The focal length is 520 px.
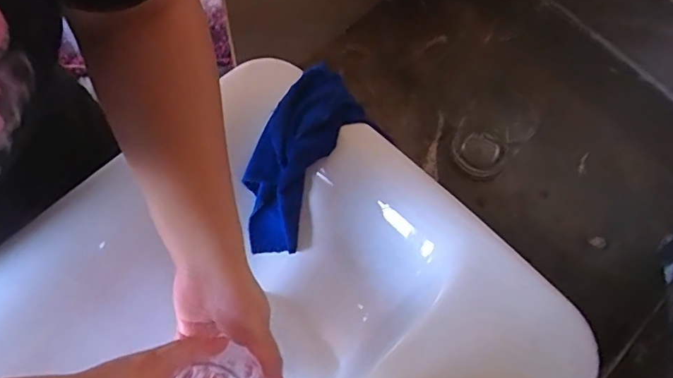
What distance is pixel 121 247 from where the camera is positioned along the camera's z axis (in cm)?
49.1

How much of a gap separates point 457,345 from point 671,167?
0.438 m

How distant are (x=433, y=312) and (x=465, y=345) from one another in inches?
1.59

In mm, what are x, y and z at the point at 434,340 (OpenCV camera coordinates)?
(87, 135, 464)

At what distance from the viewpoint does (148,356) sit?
1.289 ft

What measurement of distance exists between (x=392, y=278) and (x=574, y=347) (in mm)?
169

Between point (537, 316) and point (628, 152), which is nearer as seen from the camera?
point (537, 316)

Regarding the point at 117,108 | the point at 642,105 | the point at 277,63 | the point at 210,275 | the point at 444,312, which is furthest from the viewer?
the point at 642,105

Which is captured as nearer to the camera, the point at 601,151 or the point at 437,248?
the point at 437,248

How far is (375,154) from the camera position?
0.516m

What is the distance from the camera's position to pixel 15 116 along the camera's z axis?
0.265 metres

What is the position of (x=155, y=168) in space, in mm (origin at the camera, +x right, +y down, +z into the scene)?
(-143, -16, 403)

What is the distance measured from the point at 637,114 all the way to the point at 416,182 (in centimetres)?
38.9

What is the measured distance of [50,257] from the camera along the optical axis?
0.473m

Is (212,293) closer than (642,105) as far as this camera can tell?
Yes

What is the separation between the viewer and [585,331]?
44.5 cm

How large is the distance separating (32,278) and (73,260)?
38 millimetres

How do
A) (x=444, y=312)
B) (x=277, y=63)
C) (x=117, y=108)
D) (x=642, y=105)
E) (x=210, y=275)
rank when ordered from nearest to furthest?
(x=117, y=108) < (x=210, y=275) < (x=444, y=312) < (x=277, y=63) < (x=642, y=105)

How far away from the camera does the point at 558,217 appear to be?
627 millimetres

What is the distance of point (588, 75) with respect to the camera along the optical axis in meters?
0.728

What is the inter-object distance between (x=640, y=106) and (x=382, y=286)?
1.455 ft

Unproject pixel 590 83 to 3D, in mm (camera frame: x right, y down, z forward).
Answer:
(346, -144, 731)

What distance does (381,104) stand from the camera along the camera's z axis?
2.109 feet
